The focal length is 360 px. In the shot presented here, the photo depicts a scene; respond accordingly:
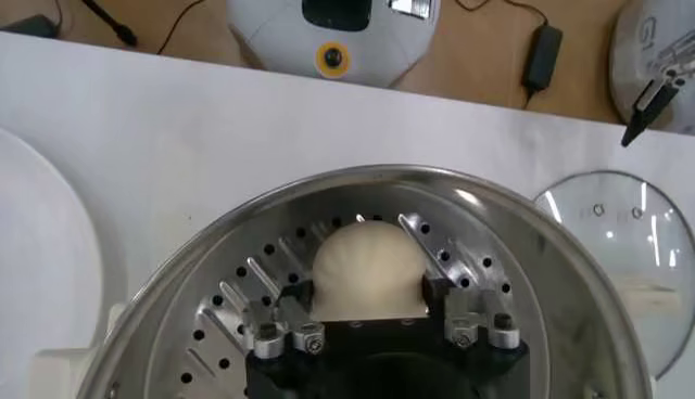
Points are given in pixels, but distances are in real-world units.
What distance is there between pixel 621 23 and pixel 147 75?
160.6cm

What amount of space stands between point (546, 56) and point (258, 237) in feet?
4.413

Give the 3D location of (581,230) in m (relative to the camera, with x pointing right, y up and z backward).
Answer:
(0.270, -0.031, -0.420)

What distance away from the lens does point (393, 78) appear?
0.974 meters

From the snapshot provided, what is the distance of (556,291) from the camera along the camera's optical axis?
0.233 metres

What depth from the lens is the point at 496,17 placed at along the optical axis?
123.4 centimetres

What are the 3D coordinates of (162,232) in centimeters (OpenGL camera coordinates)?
(-19.2, -2.9, -36.3)

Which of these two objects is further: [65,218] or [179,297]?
[65,218]

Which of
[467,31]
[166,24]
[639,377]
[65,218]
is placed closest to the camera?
[639,377]

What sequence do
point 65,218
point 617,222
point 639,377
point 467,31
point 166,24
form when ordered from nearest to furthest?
point 639,377 < point 65,218 < point 617,222 < point 166,24 < point 467,31

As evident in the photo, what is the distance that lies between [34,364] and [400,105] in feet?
1.177

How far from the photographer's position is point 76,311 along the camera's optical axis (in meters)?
0.331

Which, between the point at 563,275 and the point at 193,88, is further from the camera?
the point at 193,88

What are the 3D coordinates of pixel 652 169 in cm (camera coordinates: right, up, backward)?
(37.9, 4.3, -45.0)

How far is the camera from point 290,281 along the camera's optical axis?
0.236 meters

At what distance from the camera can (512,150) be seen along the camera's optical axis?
0.420 metres

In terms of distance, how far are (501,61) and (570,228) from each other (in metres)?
1.007

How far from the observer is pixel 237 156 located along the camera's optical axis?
374mm

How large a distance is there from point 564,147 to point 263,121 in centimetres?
35.4

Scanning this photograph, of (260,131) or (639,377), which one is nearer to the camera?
(639,377)

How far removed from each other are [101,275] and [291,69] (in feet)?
2.332

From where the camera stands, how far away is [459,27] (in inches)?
47.70

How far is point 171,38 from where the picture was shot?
3.434 ft
